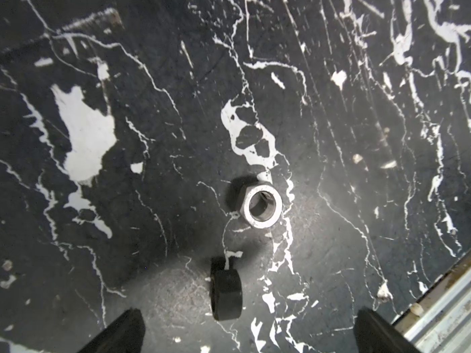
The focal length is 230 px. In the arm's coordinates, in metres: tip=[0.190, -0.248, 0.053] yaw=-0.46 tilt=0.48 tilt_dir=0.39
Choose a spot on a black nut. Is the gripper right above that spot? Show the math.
Black nut: pixel (225, 297)
Going straight down, the gripper lands at: (237, 294)
Gap right in the image ~ -0.006 m
Gap up in the image ~ -0.001 m
Image right, in the arm's axes = (cos(yaw), sin(yaw)) = (cos(-0.46), sin(-0.46)) = (0.896, -0.444)
Image up, in the arm's axes = (-sin(yaw), cos(yaw)) = (0.444, 0.896)
Move = gap right * image right + gap up * image up = -0.006 * (0.896, -0.444) + (-0.001) * (0.444, 0.896) = (-0.006, 0.002) m
Goal = tip + move = (0.190, -0.248) + (-0.006, 0.002) = (0.184, -0.246) m
Length of the move = sqrt((-0.006)**2 + 0.002**2) = 0.006 m
Lined up (within 0.02 m)? 0.006 < 0.02, so yes
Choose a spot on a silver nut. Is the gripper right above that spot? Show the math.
Silver nut: pixel (261, 207)
Going straight down, the gripper lands at: (237, 294)
Gap right in the image ~ 0.021 m
Gap up in the image ~ 0.038 m
Image right, in the arm's axes = (cos(yaw), sin(yaw)) = (cos(-0.46), sin(-0.46)) = (0.896, -0.444)
Image up, in the arm's axes = (-sin(yaw), cos(yaw)) = (0.444, 0.896)
Move = gap right * image right + gap up * image up = 0.021 * (0.896, -0.444) + 0.038 * (0.444, 0.896) = (0.036, 0.025) m
Goal = tip + move = (0.190, -0.248) + (0.036, 0.025) = (0.226, -0.223) m
Length of the move = sqrt(0.036**2 + 0.025**2) = 0.044 m
Lined up (within 0.02 m)? 0.044 >= 0.02, so no
